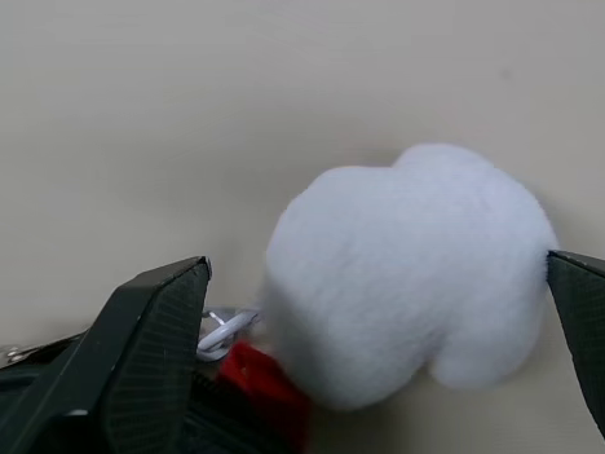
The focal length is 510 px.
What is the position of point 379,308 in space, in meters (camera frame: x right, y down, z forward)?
(0.014, 0.015, 0.092)

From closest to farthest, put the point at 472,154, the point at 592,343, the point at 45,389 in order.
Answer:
1. the point at 45,389
2. the point at 592,343
3. the point at 472,154

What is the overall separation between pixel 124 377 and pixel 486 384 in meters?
0.072

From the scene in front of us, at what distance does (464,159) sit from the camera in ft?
0.344

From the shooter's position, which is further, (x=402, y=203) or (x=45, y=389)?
(x=402, y=203)

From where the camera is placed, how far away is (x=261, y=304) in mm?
105

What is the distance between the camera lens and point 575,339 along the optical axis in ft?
0.283

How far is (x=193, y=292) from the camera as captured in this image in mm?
89

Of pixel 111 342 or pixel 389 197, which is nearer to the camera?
pixel 111 342

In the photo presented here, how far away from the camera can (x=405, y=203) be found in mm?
95

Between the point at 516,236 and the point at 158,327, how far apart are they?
2.61 inches

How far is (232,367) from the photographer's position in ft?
0.355

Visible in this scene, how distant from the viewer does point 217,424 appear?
98 millimetres

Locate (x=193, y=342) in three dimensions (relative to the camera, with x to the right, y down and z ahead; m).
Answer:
(-0.019, 0.020, 0.089)

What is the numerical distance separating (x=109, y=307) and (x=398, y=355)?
5.2cm

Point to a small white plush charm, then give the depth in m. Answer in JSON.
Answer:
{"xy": [413, 269], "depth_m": 0.091}

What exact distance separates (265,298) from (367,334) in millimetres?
22

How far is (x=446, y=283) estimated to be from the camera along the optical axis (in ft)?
0.303
